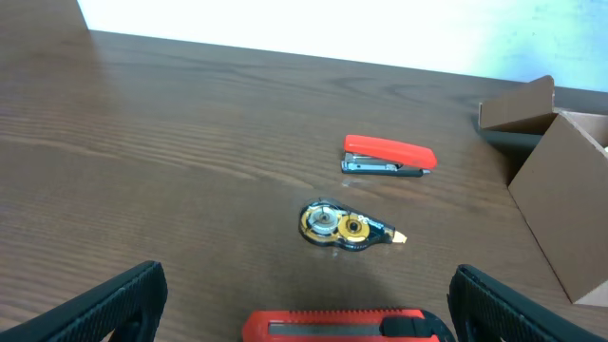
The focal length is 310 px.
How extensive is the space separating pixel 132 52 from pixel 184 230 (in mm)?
441

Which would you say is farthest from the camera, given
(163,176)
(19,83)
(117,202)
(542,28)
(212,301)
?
(542,28)

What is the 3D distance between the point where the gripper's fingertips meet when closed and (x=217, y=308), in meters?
0.165

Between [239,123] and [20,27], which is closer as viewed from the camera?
[239,123]

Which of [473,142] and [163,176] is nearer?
[163,176]

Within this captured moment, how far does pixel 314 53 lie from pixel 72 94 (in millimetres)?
399

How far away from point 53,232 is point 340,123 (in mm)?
334

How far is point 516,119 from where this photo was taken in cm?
33.4

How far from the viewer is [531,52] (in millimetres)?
527

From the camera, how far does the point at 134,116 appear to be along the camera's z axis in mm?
408

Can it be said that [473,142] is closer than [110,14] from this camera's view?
Yes

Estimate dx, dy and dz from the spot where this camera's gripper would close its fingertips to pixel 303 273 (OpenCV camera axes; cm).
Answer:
(-0.2, 5.0, 16.0)

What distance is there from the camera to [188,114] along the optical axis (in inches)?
16.50

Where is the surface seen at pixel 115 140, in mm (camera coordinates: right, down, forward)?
(-231, -38, 370)

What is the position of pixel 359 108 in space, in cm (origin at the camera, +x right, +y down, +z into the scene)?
(7.8, -9.3, 45.5)

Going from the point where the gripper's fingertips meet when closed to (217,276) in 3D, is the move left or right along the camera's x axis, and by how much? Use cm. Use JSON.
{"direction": "left", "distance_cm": 7.1}

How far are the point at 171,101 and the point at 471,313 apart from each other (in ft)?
1.484

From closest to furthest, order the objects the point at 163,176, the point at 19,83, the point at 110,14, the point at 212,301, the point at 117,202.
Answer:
the point at 212,301, the point at 117,202, the point at 163,176, the point at 19,83, the point at 110,14

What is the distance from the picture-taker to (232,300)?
23.5 cm

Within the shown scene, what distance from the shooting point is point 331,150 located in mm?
378

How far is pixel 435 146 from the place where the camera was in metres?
0.395

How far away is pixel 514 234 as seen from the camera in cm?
29.6

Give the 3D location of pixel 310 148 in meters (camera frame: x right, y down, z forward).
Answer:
(0.004, -0.028, 0.379)

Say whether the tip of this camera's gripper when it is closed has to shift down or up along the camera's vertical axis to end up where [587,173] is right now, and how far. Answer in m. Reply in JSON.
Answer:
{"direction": "up", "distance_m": 0.033}

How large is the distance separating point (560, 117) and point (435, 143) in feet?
0.456

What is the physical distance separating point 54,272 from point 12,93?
34.5 cm

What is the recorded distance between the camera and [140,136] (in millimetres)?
377
